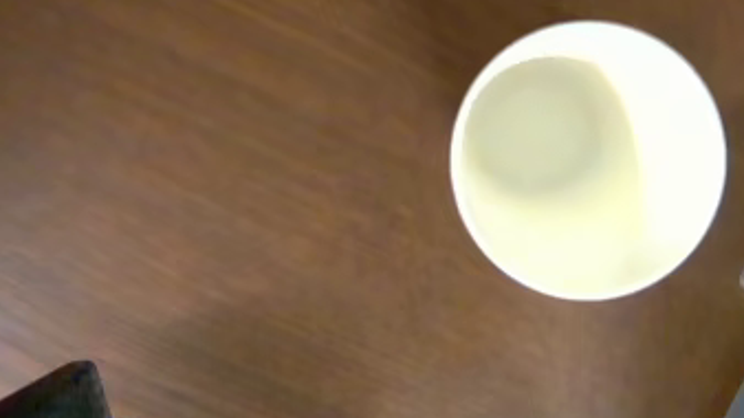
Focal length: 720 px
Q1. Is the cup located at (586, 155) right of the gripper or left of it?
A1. Right.

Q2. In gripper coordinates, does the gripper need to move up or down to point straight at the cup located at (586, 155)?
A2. Down.

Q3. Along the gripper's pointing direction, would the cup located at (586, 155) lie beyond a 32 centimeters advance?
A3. No.

